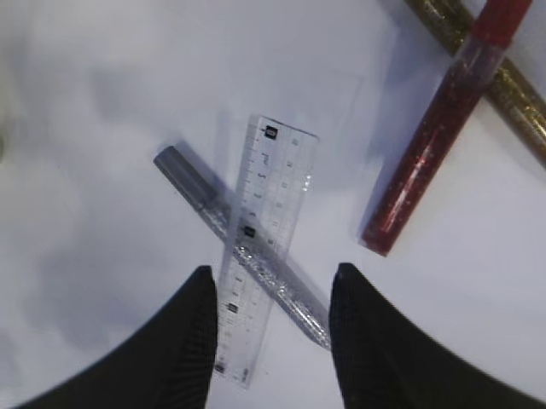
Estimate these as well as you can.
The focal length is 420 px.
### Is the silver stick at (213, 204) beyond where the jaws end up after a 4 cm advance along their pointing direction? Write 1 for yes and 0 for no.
1

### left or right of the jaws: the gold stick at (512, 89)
Right

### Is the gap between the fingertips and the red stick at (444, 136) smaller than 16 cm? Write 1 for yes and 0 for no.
1

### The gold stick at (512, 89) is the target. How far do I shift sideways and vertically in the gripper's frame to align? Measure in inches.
Right: 3.5 in, then up: 1.7 in

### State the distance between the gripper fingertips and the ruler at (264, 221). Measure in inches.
3.5 in

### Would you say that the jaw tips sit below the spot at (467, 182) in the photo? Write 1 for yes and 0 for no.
1

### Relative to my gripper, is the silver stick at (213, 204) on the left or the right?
Left

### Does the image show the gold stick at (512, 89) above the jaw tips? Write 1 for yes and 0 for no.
1

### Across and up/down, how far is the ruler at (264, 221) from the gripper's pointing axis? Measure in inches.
Left: 0.1 in, then down: 1.2 in

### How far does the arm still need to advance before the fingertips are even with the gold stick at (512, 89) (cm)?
5.1 cm

